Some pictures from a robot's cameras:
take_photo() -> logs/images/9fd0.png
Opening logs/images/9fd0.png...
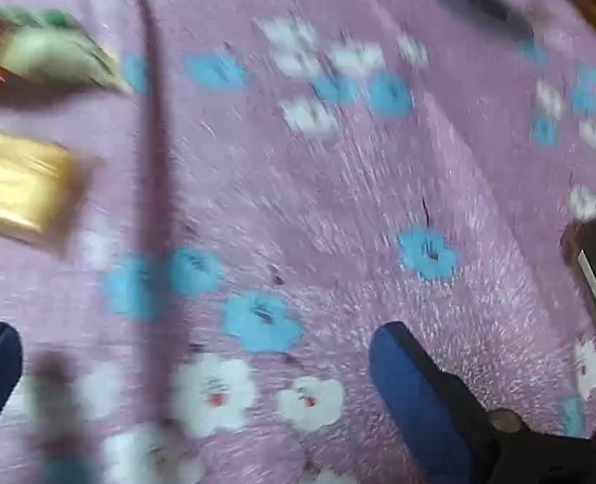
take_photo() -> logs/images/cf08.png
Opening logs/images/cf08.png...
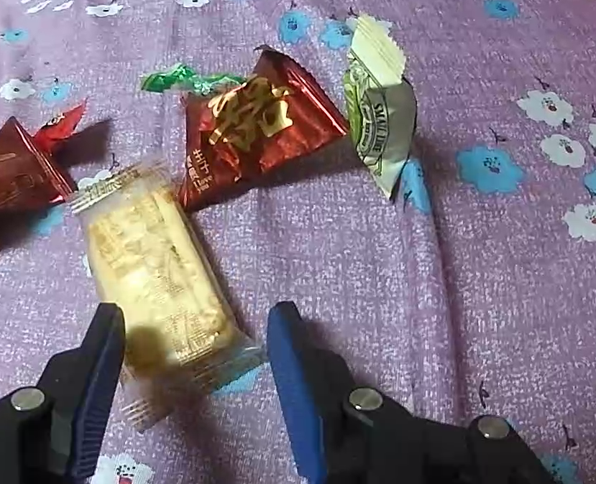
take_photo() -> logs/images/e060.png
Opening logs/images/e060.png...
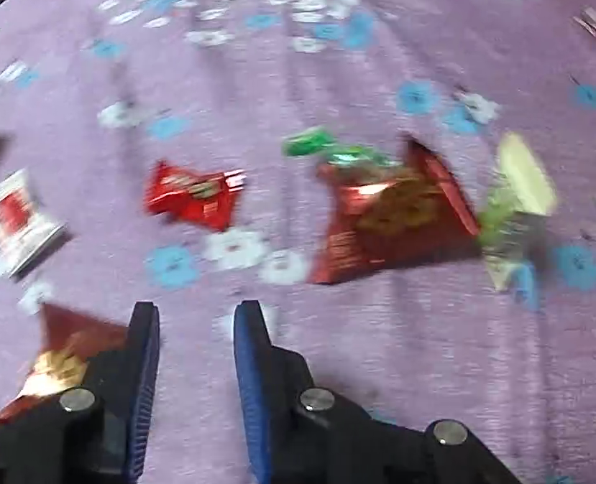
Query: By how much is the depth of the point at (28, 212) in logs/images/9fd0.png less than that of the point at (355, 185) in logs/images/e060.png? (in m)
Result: 0.054 metres.
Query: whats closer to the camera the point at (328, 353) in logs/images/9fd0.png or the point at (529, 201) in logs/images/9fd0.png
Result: The point at (328, 353) in logs/images/9fd0.png.
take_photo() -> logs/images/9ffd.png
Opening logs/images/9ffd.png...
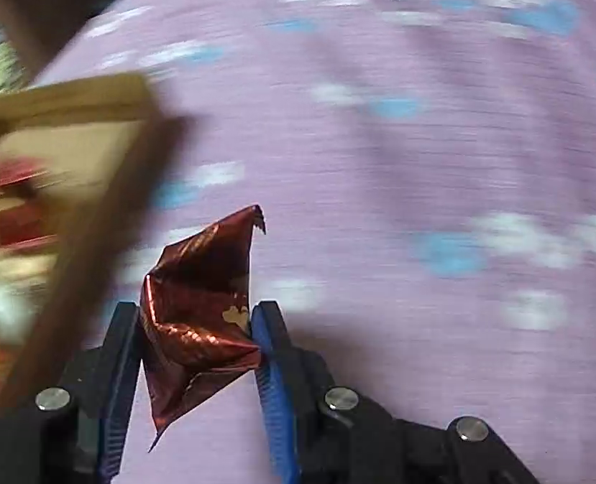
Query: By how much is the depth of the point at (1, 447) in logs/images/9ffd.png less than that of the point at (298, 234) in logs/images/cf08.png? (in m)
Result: 0.091 metres.
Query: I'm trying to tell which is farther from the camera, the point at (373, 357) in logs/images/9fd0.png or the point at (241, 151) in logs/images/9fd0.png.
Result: The point at (241, 151) in logs/images/9fd0.png.
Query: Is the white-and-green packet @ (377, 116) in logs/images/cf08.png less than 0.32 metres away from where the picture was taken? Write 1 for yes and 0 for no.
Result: 1
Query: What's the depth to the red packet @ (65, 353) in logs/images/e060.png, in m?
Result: 0.145 metres.
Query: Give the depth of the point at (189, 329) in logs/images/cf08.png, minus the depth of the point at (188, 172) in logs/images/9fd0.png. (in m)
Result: -0.028 metres.
